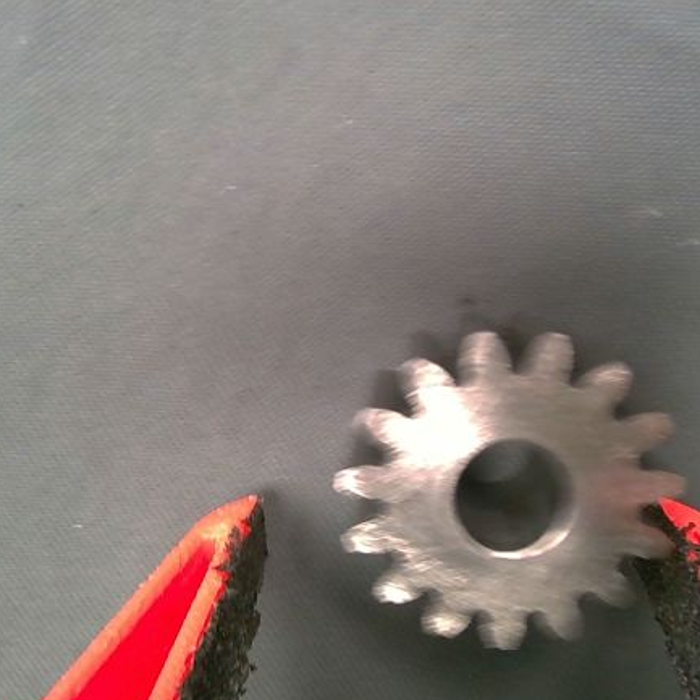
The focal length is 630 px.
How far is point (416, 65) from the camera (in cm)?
9.3
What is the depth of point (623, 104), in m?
0.094
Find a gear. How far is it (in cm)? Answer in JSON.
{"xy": [497, 404], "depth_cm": 7.7}
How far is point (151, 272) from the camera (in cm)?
9.9
